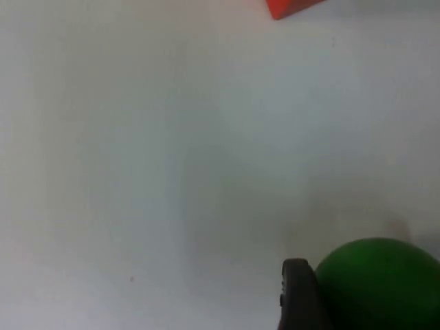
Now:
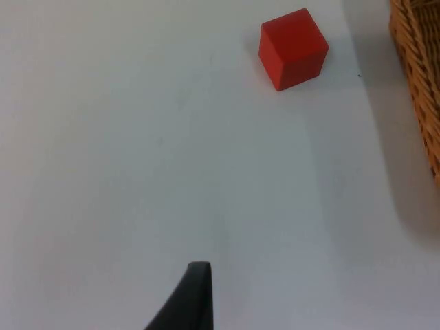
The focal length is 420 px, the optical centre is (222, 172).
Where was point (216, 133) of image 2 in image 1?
[72, 167]
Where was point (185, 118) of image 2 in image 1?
out of view
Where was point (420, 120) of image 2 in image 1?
out of view
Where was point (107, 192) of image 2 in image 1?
out of view
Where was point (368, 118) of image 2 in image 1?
out of view
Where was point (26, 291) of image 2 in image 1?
out of view
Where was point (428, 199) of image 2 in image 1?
out of view
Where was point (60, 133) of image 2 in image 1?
out of view
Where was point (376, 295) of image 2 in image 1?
out of view
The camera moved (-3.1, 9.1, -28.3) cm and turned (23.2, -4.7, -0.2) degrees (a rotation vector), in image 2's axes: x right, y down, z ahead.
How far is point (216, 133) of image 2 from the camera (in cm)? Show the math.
Match in image 1: (72, 167)
Lens distortion: small
Without the rotation = (72, 167) rotated by (-23.2, 4.7, 0.2) degrees = (100, 343)
Shift in y = 343 - 133 = 210 px
Pixels from centre = 343 - 172 = 171 px
Depth = (focal length * move down - pixels from centre * move ahead) / shift = (420 * 9.1 - 171 * (-28.3)) / 210 = (3822 - (-4839.3)) / 210 = 8661.3 / 210 = 41.2 cm
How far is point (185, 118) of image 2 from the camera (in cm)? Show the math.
Match in image 1: out of view, so can't triangulate
Estimated depth ≈ 41.9 cm
